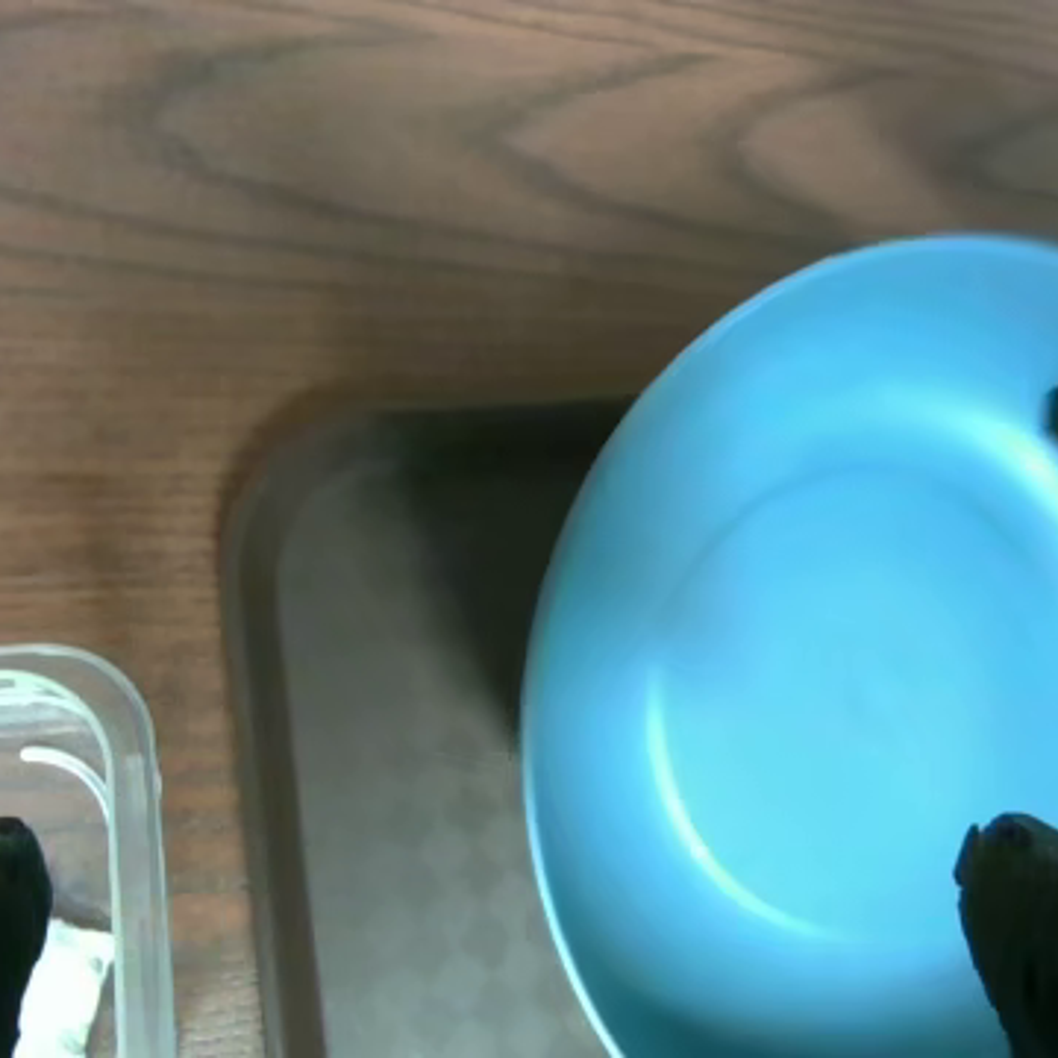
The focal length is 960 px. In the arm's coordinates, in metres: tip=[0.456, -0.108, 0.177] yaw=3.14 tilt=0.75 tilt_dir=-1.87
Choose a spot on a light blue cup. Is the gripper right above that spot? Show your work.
Light blue cup: at (891, 636)
Going straight down, the gripper lands at: (332, 810)
Gap right in the picture ~ 0.124 m
Gap up in the picture ~ 0.043 m
Picture right, in the arm's axes = (cos(yaw), sin(yaw)) = (cos(3.14), sin(3.14)) = (-1.000, 0.002)
Picture up, in the arm's axes = (-sin(yaw), cos(yaw)) = (-0.002, -1.000)
Move = gap right * picture right + gap up * picture up = 0.124 * (-1.000, 0.002) + 0.043 * (-0.002, -1.000) = (-0.124, -0.043) m
New position = tip + move = (0.456, -0.108) + (-0.124, -0.043) = (0.332, -0.151) m
Length of the move = sqrt((-0.124)**2 + (-0.043)**2) = 0.131 m
Lined up (within 0.02 m)? 0.131 >= 0.02, so no
